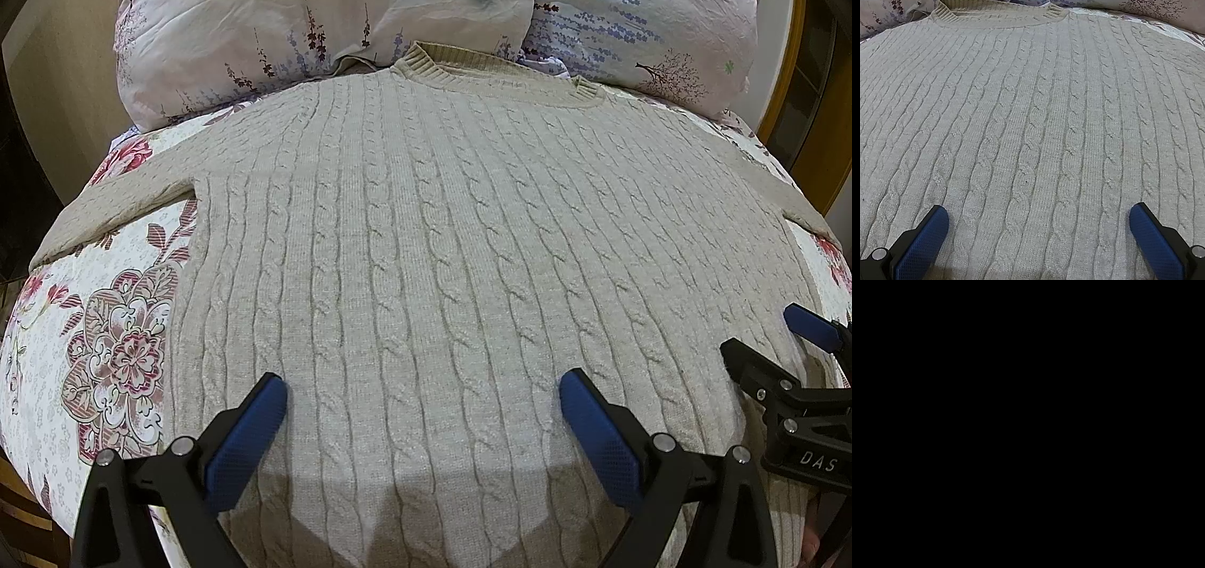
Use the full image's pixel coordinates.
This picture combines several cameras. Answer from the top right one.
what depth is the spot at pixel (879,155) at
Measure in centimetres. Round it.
Around 12 centimetres.
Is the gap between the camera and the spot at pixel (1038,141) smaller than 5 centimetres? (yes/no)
No.
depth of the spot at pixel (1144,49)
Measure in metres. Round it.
Around 0.19 metres.
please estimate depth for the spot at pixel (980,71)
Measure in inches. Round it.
Around 7 inches.
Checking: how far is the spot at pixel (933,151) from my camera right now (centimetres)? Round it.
Around 12 centimetres.
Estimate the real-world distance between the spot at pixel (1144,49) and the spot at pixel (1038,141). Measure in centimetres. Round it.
Around 16 centimetres.
